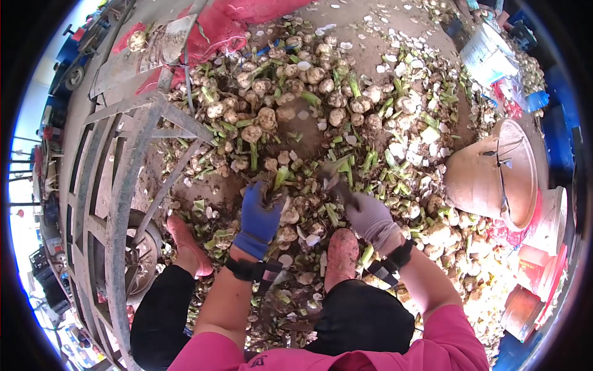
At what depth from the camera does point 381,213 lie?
14.34 inches

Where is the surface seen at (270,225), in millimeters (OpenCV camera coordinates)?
(-50, 59, 333)

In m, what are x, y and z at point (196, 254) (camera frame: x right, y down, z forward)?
(-0.316, 0.190, 0.500)

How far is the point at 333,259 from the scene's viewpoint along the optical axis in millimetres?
491

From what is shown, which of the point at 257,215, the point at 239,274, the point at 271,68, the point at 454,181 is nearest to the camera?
the point at 239,274

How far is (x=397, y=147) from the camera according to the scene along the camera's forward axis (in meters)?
0.509

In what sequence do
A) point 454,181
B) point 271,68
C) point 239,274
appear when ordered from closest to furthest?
point 239,274 → point 454,181 → point 271,68

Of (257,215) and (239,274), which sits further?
(257,215)

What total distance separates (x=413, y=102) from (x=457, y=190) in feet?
0.960

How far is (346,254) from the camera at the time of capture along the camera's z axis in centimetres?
49.2

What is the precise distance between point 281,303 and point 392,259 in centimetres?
38.3

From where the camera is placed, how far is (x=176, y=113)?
0.328 m

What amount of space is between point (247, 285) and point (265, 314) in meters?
0.341

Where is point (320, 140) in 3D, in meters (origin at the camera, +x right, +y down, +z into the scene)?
(0.063, -0.153, 0.539)

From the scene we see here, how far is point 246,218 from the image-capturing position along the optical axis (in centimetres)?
33.4

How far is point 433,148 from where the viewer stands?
0.495 metres

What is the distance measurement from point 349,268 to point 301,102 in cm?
50.7

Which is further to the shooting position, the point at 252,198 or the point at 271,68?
the point at 271,68

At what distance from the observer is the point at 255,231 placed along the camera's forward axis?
12.94 inches

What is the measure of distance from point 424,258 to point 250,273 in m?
0.318

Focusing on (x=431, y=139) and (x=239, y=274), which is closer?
(x=239, y=274)

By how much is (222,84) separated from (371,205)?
611 mm

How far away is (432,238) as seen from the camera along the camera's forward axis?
400 mm
